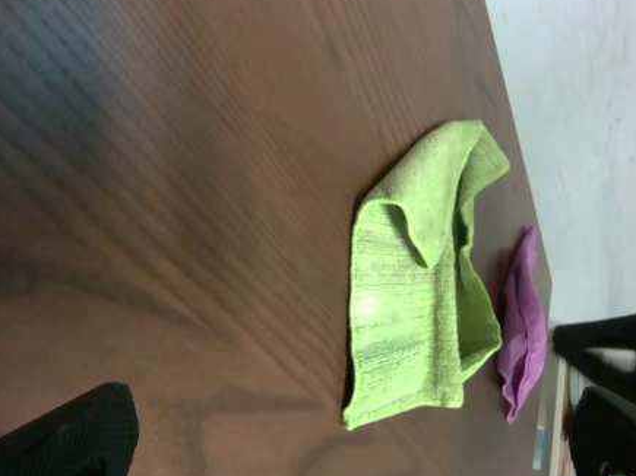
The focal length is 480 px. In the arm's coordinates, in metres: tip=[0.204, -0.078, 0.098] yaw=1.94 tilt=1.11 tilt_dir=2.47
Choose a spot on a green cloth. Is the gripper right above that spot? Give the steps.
Green cloth: at (424, 327)
Going straight down, the gripper lands at: (38, 345)
Gap right in the image ≈ 0.290 m
Gap up in the image ≈ -0.033 m, ignoring height (the point only appears above the landing spot because of the viewpoint)
Image right, in the arm's axes = (cos(yaw), sin(yaw)) = (cos(1.94), sin(1.94)) = (-0.361, 0.933)
Image up, in the arm's axes = (-sin(yaw), cos(yaw)) = (-0.933, -0.361)
Move = gap right × image right + gap up × image up = 0.290 × (-0.361, 0.933) + (-0.033) × (-0.933, -0.361) = (-0.074, 0.282) m
New position = tip + move = (0.204, -0.078) + (-0.074, 0.282) = (0.130, 0.204) m
Distance to move = √((-0.074)² + 0.282²) = 0.292 m
Lined up (within 0.02 m)? 0.292 ≥ 0.02, so no
